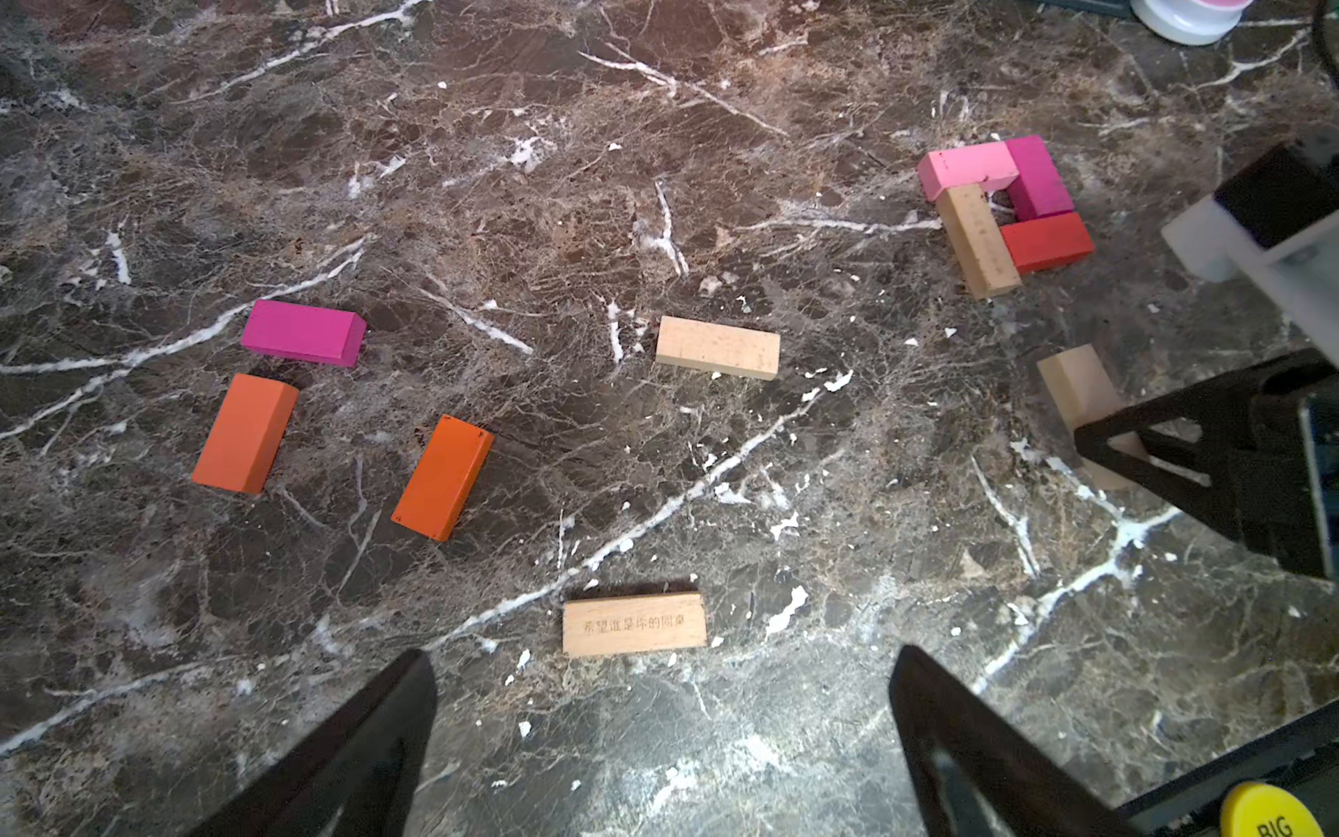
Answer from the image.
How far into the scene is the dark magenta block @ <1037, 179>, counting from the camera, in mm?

~330mm

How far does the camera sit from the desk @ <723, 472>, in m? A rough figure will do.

~0.28m

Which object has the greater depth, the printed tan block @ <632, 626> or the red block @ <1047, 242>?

the red block

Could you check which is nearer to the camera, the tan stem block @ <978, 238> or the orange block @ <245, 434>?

the orange block

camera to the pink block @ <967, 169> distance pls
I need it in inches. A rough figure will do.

~13in

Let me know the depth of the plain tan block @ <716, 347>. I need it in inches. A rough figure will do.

~11in

